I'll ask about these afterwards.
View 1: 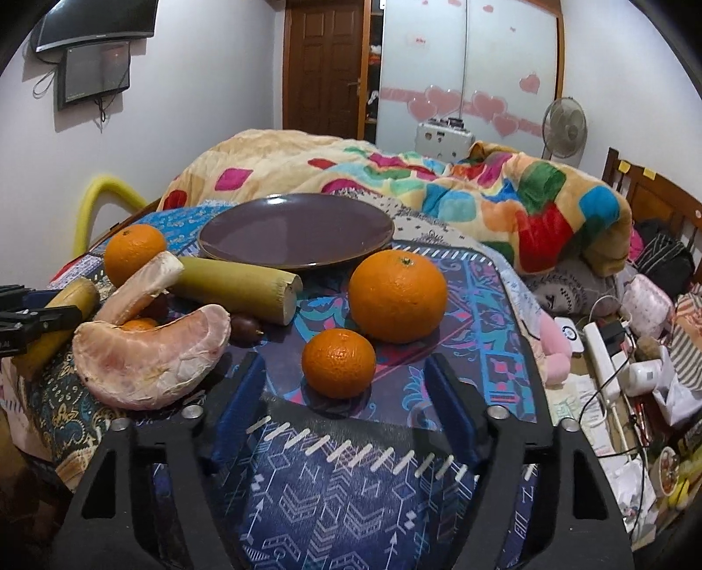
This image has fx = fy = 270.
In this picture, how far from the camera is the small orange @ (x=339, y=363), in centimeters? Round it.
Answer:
Roughly 12 centimetres.
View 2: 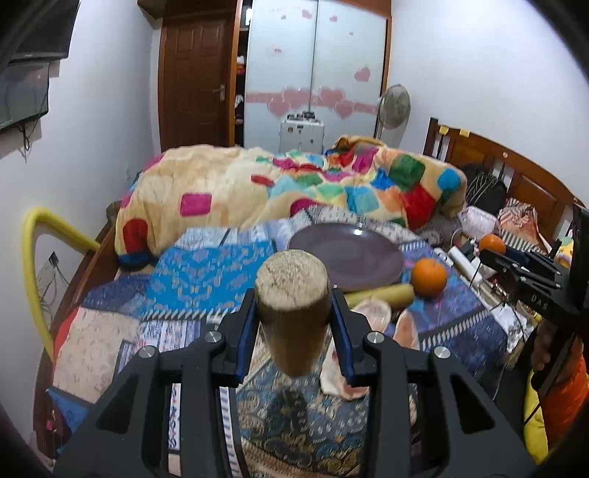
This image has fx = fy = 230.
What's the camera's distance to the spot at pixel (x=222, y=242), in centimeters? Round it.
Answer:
Roughly 49 centimetres.
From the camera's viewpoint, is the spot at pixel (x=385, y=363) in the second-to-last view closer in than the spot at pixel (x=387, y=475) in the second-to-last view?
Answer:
No.
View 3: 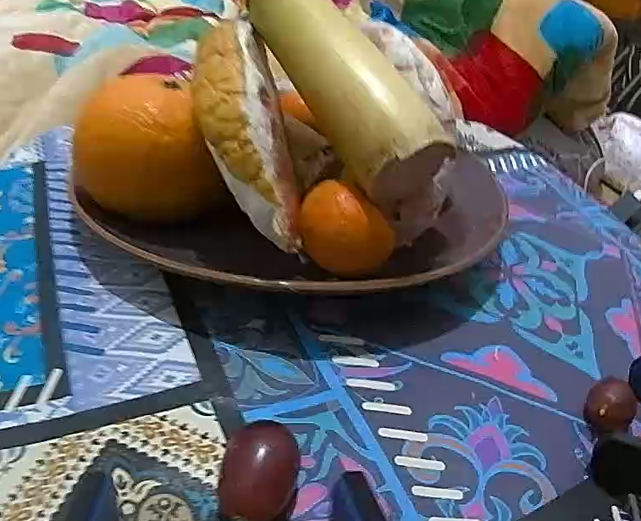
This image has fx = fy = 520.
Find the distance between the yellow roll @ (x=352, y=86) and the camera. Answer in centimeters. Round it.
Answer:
Roughly 16 centimetres.
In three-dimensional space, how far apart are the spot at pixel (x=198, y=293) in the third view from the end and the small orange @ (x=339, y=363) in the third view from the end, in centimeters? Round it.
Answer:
Roughly 11 centimetres.
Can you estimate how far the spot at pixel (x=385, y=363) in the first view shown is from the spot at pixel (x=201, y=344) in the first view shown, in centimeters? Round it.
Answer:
Roughly 10 centimetres.
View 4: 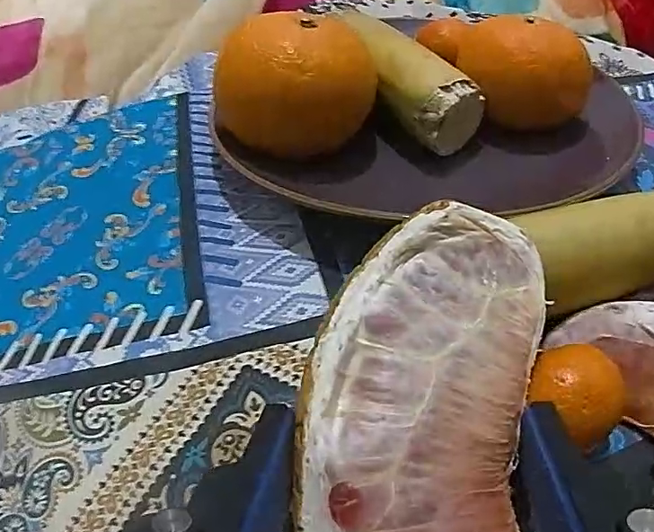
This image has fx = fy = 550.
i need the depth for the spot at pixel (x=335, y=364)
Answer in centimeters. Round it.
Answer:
Roughly 11 centimetres.
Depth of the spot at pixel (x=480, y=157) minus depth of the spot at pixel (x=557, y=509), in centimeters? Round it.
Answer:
Roughly 14 centimetres.
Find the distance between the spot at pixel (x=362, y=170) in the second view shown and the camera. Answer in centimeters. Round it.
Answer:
Roughly 95 centimetres.
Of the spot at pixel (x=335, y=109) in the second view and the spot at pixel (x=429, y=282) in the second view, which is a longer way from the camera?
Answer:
The spot at pixel (x=335, y=109) in the second view.
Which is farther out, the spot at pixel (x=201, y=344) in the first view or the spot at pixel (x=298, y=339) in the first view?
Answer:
The spot at pixel (x=298, y=339) in the first view.
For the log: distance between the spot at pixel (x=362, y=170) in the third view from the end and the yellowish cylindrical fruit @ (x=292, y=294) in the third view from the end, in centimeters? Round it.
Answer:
Roughly 97 centimetres.
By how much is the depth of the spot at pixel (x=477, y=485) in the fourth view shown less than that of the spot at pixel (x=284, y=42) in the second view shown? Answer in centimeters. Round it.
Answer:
136 centimetres.
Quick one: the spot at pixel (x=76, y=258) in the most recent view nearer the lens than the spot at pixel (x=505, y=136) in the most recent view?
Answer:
Yes.
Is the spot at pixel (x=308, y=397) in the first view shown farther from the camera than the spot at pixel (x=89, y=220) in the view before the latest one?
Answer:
No.
